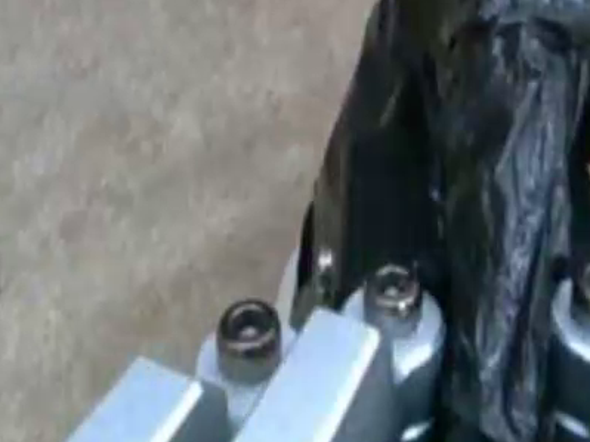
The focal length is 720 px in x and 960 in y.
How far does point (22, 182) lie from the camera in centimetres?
38.8

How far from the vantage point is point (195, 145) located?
0.436 m

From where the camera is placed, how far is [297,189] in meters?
0.463

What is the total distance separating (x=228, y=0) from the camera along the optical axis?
464 millimetres

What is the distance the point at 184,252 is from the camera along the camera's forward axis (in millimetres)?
421

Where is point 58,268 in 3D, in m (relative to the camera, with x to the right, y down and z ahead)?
(-0.119, 0.017, 0.389)

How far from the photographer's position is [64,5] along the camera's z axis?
414 mm

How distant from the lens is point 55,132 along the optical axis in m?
0.399

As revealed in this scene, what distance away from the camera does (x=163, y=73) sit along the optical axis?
0.434 m

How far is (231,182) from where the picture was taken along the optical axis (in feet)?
1.452

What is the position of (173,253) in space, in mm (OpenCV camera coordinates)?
(-66, 12, 418)
